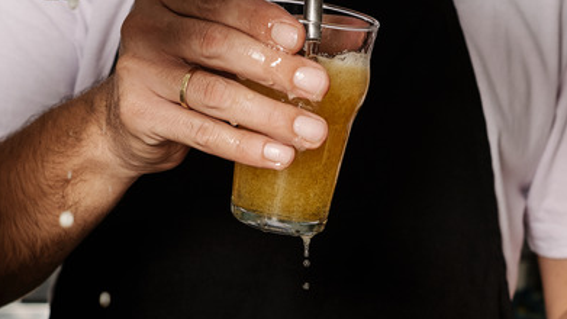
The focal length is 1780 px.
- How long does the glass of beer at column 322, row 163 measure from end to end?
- I'd guess 0.14 meters.
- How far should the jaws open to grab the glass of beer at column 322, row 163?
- 0.07 meters
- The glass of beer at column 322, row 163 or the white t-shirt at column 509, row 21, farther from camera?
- The white t-shirt, I'd say.
